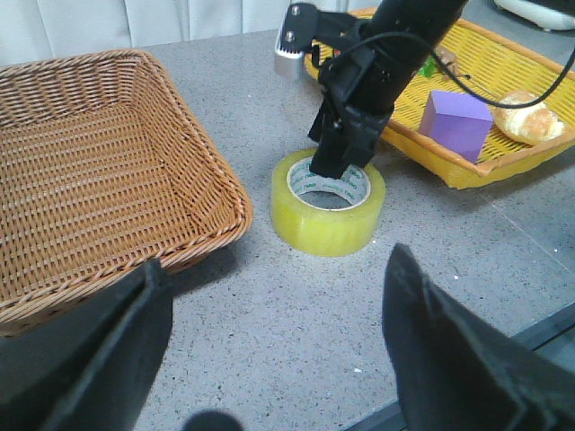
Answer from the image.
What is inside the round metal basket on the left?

The basket on the left is woven and brown, not round metal, and it looks empty.

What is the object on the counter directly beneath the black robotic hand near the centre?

It is a roll of tape.

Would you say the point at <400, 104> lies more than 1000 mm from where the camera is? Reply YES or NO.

NO.

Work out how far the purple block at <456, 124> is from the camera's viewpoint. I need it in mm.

Around 475 mm.

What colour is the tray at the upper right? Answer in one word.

Yellow

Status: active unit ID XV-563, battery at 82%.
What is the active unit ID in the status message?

The active unit ID is XV-563.

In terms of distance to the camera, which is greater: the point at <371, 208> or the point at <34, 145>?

The point at <34, 145>.

